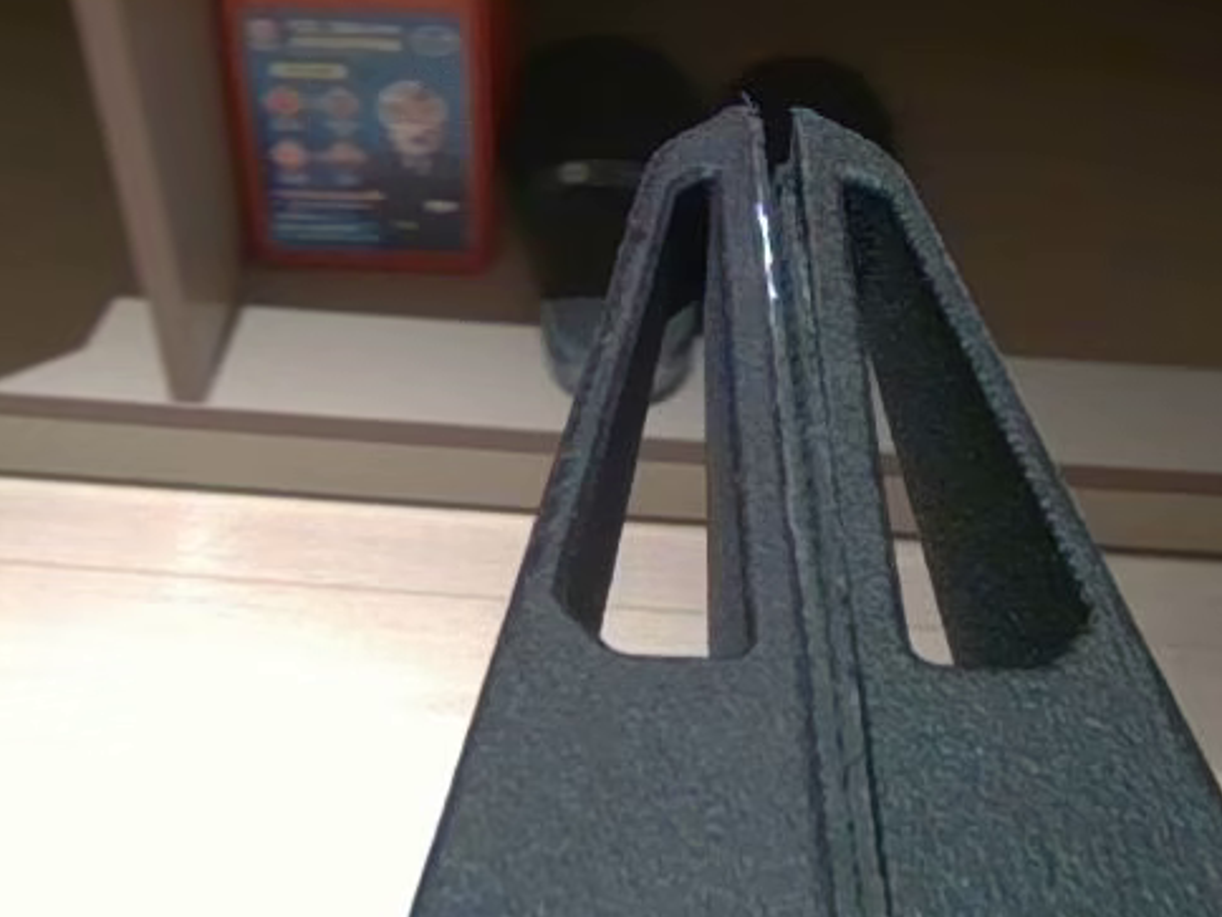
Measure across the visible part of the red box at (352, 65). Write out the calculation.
Real size: about 14.1 cm
Edge pixels: (229, 60), (506, 72)
Apparent size = sqrt((506 - 229)^2 + (72 - 60)^2) = 277 px
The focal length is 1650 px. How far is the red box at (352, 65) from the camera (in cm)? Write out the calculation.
Distance = focal length * real size / apparent size = 1650 * 14.1 / 277 = 84.0 cm
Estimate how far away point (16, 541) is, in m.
0.88
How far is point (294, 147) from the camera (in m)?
0.87
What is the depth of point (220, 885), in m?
0.75
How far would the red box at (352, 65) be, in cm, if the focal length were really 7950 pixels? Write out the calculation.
Distance = focal length * real size / apparent size = 7950 * 14.1 / 277 = 404.7 cm
